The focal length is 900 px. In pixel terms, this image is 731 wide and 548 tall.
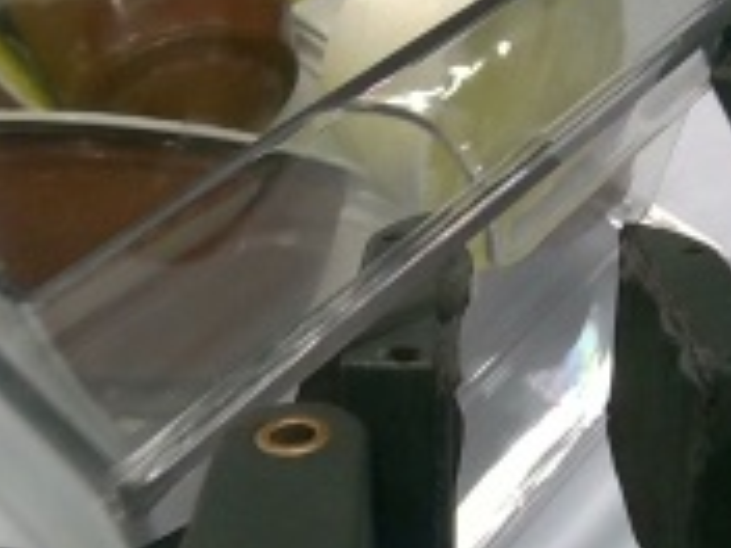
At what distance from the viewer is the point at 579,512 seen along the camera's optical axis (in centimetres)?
17.7

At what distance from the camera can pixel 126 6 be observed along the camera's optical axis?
0.454 ft

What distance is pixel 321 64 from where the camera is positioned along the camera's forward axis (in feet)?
0.46

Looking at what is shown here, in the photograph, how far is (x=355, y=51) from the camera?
5.39 inches

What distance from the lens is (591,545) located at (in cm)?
17.2

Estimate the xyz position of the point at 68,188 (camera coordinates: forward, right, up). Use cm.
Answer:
(10.2, -3.2, 0.9)

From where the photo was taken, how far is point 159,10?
0.14m

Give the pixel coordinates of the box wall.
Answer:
[222,379]

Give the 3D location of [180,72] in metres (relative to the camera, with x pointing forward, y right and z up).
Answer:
(0.137, -0.026, 0.029)

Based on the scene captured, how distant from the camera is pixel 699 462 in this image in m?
0.07

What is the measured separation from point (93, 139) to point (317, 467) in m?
0.06

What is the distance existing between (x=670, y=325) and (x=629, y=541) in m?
0.11

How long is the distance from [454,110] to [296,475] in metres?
0.05

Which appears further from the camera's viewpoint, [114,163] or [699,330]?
[114,163]

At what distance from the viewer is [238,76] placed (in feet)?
0.46
